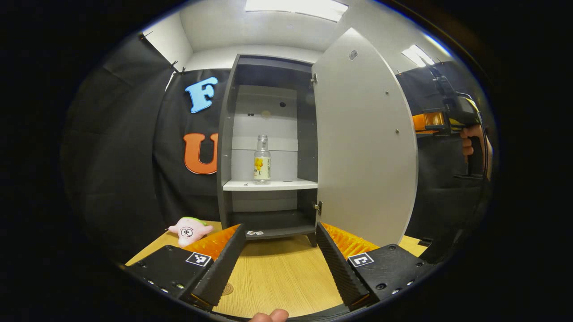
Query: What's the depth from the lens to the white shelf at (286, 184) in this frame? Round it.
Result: 20 in.
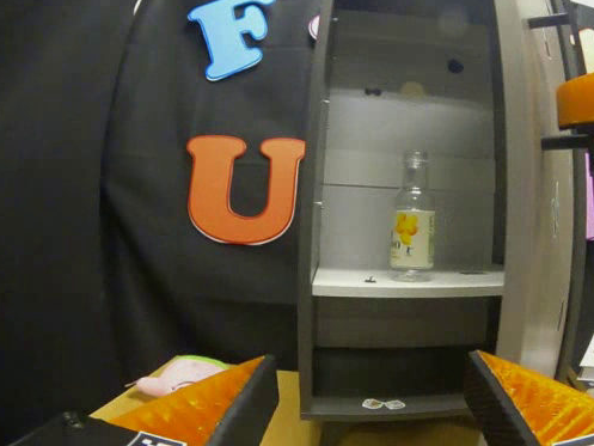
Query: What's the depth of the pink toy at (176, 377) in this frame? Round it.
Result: 23 in.
